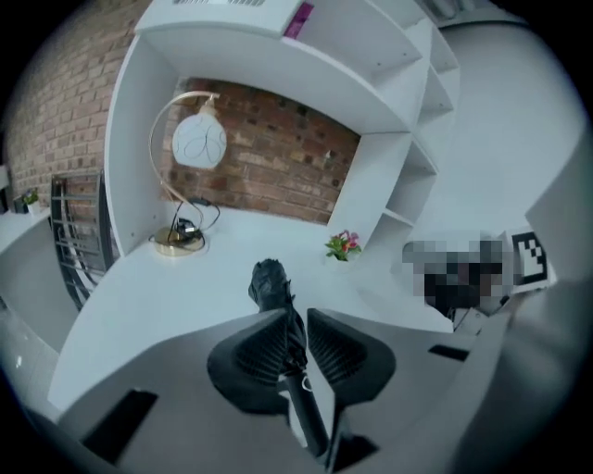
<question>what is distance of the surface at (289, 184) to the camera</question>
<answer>Approximately 59.1cm.</answer>
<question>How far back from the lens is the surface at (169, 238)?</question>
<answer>Approximately 32.0cm.</answer>
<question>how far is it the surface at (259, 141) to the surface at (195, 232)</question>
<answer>Approximately 40.3cm.</answer>
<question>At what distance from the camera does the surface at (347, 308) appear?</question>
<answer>Approximately 35.9cm.</answer>
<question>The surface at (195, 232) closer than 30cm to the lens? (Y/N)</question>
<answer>N.</answer>
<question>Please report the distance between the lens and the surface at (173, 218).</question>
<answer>Approximately 39.6cm.</answer>
